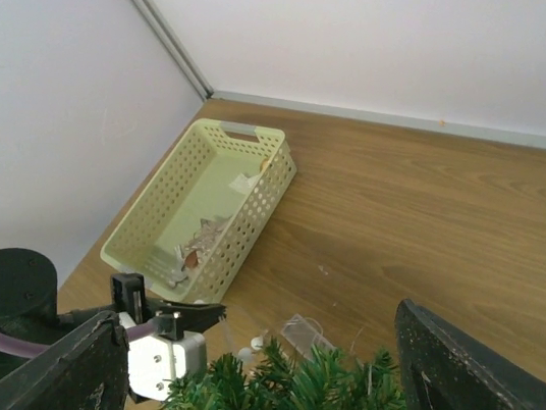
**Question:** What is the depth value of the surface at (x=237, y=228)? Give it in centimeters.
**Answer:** Roughly 56.9 cm.

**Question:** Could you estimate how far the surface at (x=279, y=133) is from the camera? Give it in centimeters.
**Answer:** Roughly 60.5 cm.

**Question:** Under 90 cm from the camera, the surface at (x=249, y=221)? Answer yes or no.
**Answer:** Yes.

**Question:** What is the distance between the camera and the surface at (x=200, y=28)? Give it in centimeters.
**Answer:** Roughly 74.9 cm.

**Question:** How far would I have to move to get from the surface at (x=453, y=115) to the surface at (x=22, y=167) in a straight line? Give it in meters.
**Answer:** Roughly 0.727 m.

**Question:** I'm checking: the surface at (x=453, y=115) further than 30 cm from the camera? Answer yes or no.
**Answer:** Yes.

